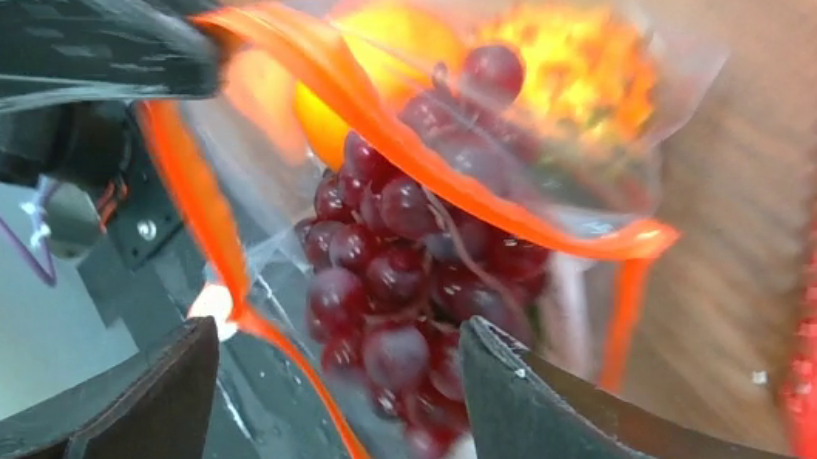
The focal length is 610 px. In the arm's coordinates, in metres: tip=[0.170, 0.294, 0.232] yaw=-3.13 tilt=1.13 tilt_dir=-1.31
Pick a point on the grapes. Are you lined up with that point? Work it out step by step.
Grapes: pixel (397, 283)
Going straight down, the gripper lands at: (516, 355)
Error right in the picture ≈ 0.000 m
Error up in the picture ≈ 0.017 m
Picture right, in the arm's axes = (cos(yaw), sin(yaw)) = (cos(-3.13), sin(-3.13)) = (-1.000, -0.012)
Picture up, in the arm's axes = (-sin(yaw), cos(yaw)) = (0.012, -1.000)
Move = error right × picture right + error up × picture up = 0.000 × (-1.000, -0.012) + 0.017 × (0.012, -1.000) = (0.000, -0.017) m
New position = tip + move = (0.170, 0.294) + (0.000, -0.017) = (0.170, 0.277) m
Length of the move = √(0.000² + (-0.017)²) = 0.017 m
Lined up (within 0.02 m)? 0.017 < 0.02, so yes
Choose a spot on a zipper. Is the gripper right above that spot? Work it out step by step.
Zipper: pixel (297, 53)
Going straight down, the gripper lands at: (516, 355)
Error right in the picture ≈ 0.013 m, ignoring height (the point only appears left of the landing spot because of the viewpoint)
Error up in the picture ≈ 0.050 m
Picture right, in the arm's axes = (cos(yaw), sin(yaw)) = (cos(-3.13), sin(-3.13)) = (-1.000, -0.012)
Picture up, in the arm's axes = (-sin(yaw), cos(yaw)) = (0.012, -1.000)
Move = error right × picture right + error up × picture up = 0.013 × (-1.000, -0.012) + 0.050 × (0.012, -1.000) = (-0.012, -0.050) m
New position = tip + move = (0.170, 0.294) + (-0.012, -0.050) = (0.158, 0.244) m
Length of the move = √((-0.012)² + (-0.050)²) = 0.051 m
Lined up (within 0.02 m)? 0.051 ≥ 0.02, so no
